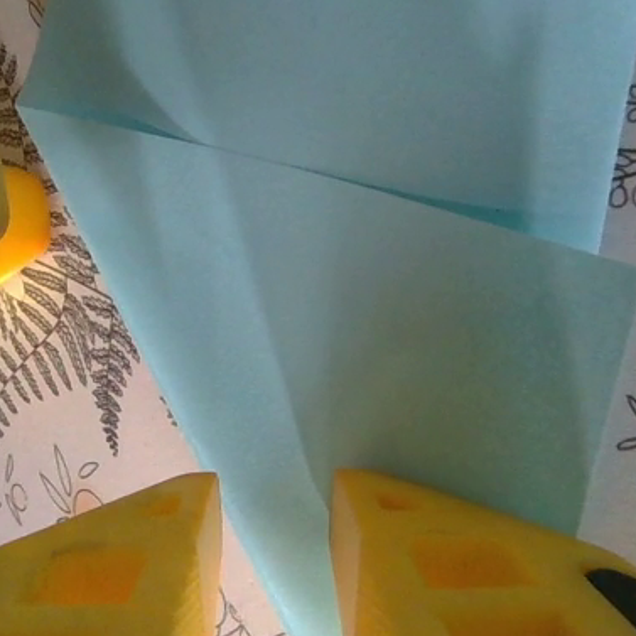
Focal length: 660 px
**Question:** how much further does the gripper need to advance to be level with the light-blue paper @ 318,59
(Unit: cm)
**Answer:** ~2.0 cm.

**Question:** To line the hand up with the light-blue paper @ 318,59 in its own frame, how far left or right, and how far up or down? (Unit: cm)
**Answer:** 0.5 cm right / 5.8 cm up.

